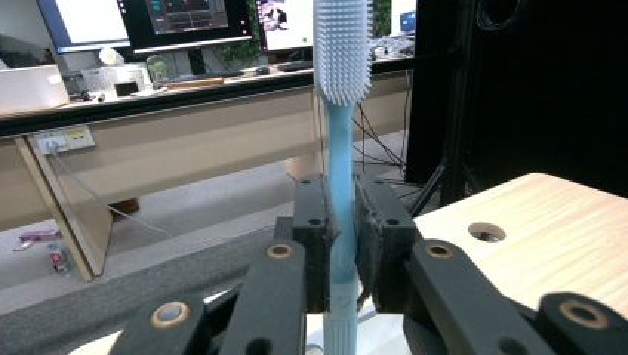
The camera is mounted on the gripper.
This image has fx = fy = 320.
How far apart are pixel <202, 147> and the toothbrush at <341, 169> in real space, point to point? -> 1450 mm
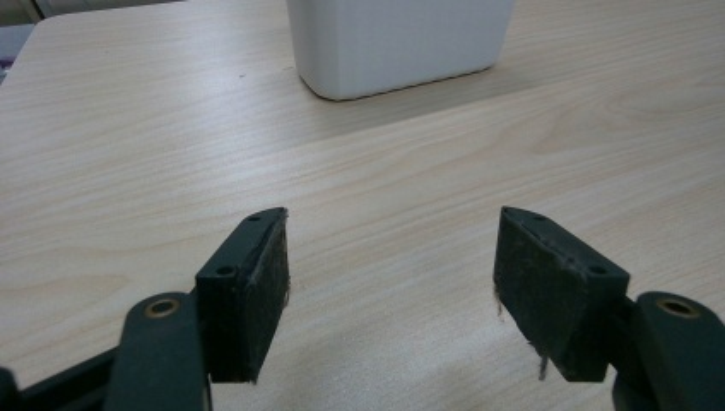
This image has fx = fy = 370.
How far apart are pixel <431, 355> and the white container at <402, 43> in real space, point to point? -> 176 mm
